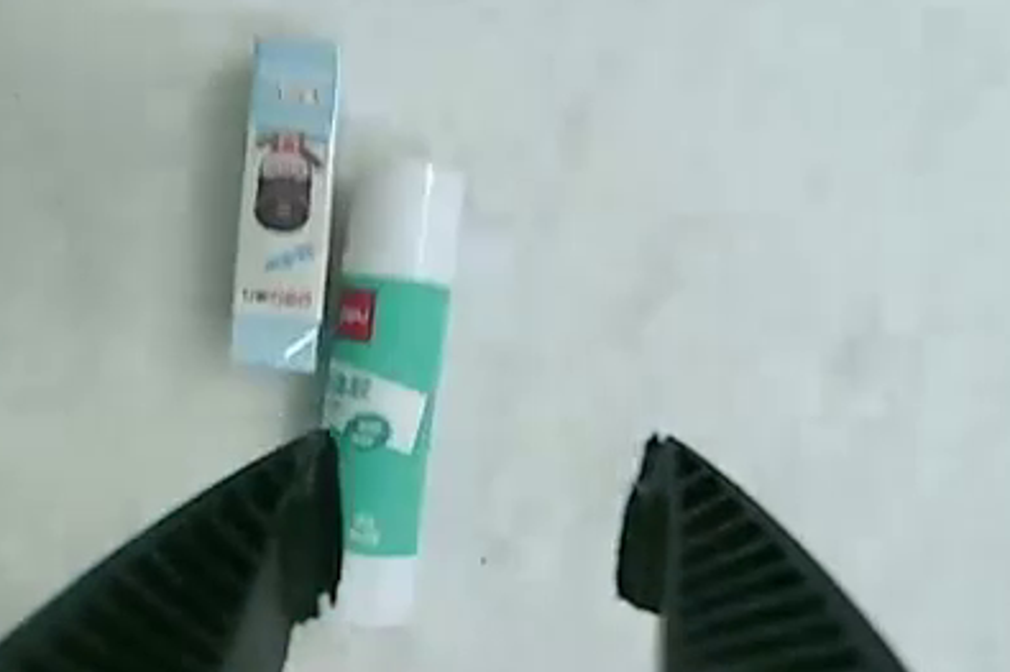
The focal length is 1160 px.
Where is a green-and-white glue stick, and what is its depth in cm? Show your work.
Pixel: (405, 205)
Edge pixels: (353, 621), (411, 159)
Size in the image = √((411 - 353)² + (621 - 159)²) = 466 px
Physical size ≈ 8.9 cm
Distance from the camera = focal length × physical size / size in the image = 1160 × 8.9 / 466 = 22.2 cm
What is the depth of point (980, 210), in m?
0.239
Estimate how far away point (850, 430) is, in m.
0.235
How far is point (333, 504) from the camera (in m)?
0.132
